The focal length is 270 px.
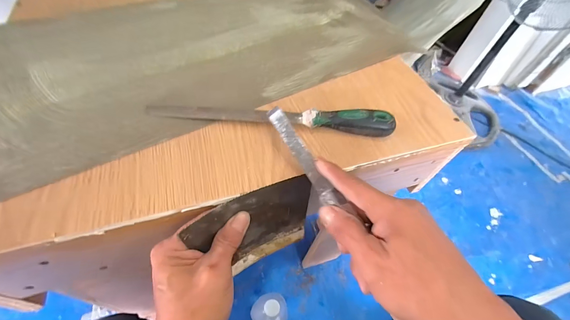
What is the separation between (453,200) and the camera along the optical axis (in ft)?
3.42

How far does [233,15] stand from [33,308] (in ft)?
1.71

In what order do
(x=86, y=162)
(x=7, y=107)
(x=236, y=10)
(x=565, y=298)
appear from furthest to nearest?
(x=565, y=298)
(x=236, y=10)
(x=7, y=107)
(x=86, y=162)

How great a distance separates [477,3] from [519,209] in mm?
904

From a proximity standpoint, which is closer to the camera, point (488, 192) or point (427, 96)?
point (427, 96)

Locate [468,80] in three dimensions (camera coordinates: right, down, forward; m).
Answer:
(0.811, -0.350, 1.180)

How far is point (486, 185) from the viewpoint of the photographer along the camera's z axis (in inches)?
43.25

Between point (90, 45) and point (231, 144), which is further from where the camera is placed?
point (90, 45)

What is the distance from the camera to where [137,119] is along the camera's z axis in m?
0.32

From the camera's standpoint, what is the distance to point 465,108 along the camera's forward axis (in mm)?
1262

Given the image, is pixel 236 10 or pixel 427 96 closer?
pixel 427 96

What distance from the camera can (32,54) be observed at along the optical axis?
0.37 m

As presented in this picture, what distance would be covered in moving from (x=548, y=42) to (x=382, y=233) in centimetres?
174.2

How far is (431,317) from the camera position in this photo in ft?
0.61

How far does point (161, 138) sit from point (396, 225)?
0.857ft

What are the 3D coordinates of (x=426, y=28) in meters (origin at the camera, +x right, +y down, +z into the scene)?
(0.683, -0.635, 1.290)

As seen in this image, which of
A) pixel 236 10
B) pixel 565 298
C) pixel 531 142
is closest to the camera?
pixel 236 10

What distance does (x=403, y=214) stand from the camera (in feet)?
0.68

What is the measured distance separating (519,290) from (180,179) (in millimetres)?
1132

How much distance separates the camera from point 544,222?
3.339ft

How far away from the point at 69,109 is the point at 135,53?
0.430 ft

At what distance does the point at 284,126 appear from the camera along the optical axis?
299 mm

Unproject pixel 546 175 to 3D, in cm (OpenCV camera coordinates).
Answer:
(115.8, 6.7, 118.6)
